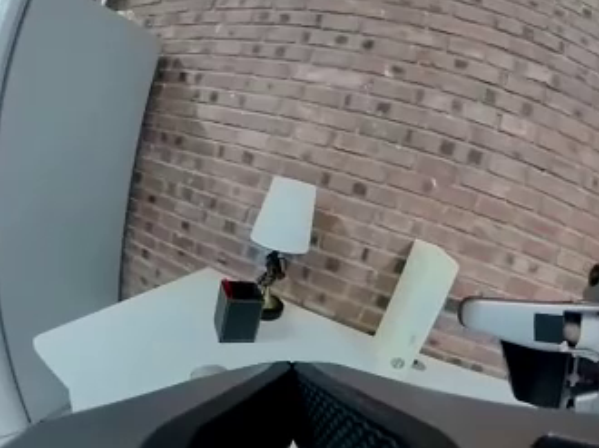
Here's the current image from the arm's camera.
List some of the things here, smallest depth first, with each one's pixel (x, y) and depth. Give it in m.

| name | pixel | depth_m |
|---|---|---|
| black pen holder | [238, 311] | 0.575 |
| white table lamp | [282, 227] | 0.675 |

